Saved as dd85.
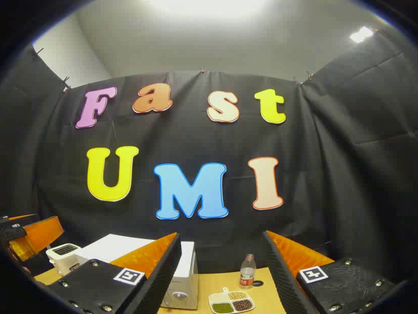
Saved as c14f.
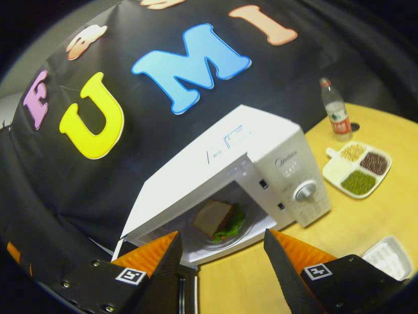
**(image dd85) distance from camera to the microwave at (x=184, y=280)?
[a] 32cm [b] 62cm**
[a] 32cm

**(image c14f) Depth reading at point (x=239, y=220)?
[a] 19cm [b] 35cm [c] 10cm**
[b] 35cm

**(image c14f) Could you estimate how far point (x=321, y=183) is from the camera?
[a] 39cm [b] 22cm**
[b] 22cm

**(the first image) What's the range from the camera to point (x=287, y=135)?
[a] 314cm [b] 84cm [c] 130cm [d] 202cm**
[b] 84cm

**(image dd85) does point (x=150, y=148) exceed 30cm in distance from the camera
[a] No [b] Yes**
[b] Yes

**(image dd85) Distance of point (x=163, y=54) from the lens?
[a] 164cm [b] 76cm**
[a] 164cm

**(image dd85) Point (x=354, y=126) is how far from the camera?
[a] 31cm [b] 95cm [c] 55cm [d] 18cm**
[c] 55cm

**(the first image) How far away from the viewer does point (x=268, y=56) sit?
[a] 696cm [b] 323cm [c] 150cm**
[c] 150cm

